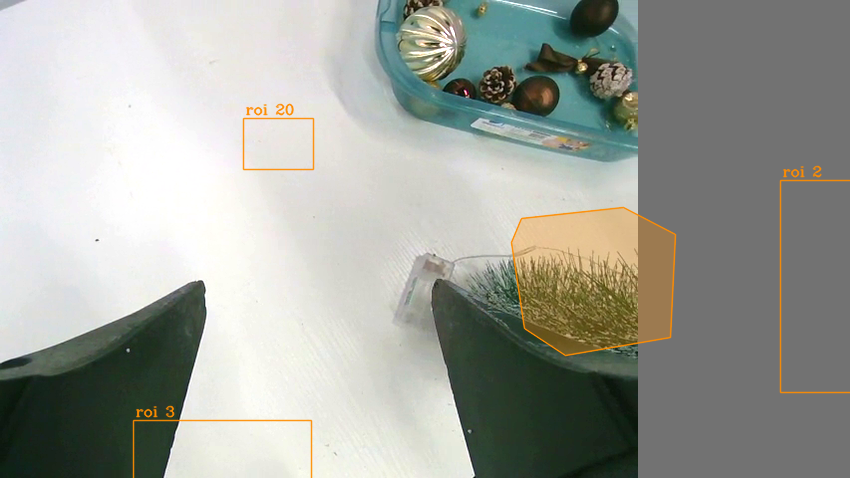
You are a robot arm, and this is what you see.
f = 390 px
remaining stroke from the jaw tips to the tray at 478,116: 25.5 centimeters
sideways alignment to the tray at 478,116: 15.6 centimeters right
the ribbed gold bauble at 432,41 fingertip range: 36.4 centimeters
